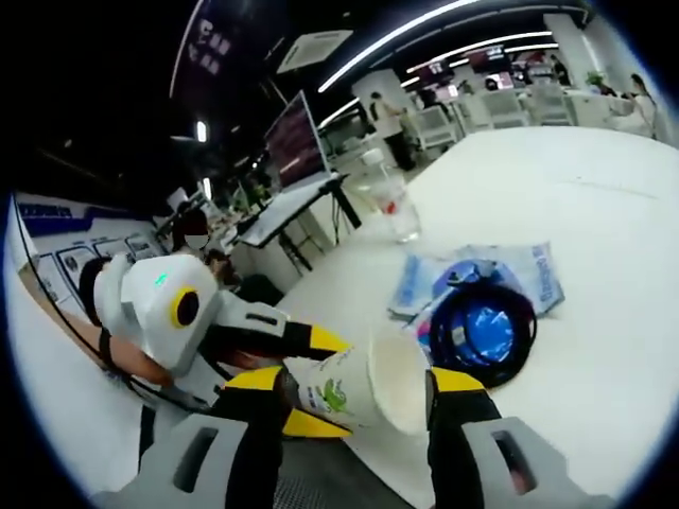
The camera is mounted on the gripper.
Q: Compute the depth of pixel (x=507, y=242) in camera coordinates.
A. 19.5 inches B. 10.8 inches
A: B. 10.8 inches
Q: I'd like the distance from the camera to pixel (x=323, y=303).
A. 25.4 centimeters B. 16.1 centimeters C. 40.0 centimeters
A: C. 40.0 centimeters
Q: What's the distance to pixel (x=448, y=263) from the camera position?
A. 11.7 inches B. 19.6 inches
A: A. 11.7 inches
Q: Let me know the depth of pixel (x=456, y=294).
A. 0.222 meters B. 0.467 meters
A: A. 0.222 meters
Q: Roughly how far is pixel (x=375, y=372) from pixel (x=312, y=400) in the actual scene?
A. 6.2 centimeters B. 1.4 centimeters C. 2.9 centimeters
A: A. 6.2 centimeters
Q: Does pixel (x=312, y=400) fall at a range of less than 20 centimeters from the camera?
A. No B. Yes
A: B. Yes
